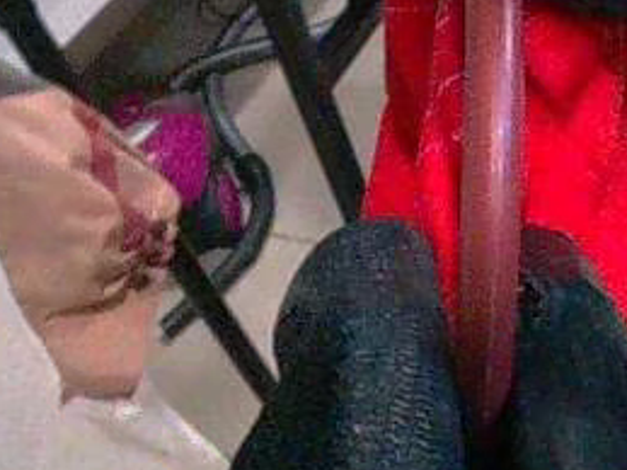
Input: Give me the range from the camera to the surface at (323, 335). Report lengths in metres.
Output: 0.071 m.
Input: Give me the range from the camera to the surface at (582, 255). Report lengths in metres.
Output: 0.085 m.
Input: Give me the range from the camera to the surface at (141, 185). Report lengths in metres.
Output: 0.469 m.
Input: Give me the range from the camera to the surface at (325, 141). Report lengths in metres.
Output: 0.814 m.
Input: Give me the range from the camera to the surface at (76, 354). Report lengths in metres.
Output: 0.497 m.
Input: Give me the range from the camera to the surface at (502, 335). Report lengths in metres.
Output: 0.068 m.
